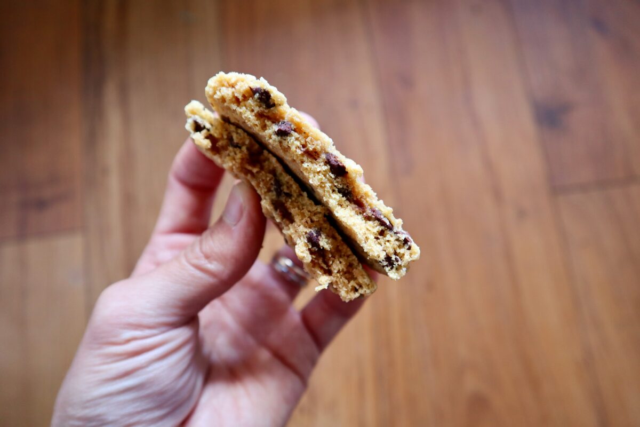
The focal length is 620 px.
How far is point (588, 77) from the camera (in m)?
0.305
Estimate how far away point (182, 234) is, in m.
0.245
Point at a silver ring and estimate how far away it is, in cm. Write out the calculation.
Position in the image: (289, 270)
Opposite edges: (272, 258), (306, 282)
Size in the image = sqrt((306 - 272)**2 + (282 - 258)**2) = 42 px
Real size ~ 1.7 cm
Depth = focal length * real size / size in the image = 620 * 1.7 / 42 = 25.1 cm
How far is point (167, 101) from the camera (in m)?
0.301
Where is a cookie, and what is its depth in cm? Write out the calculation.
Position in the image: (317, 168)
Opposite edges: (221, 72), (407, 266)
Size in the image = sqrt((407 - 221)**2 + (266 - 72)**2) = 269 px
Real size ~ 7.4 cm
Depth = focal length * real size / size in the image = 620 * 7.4 / 269 = 17.1 cm
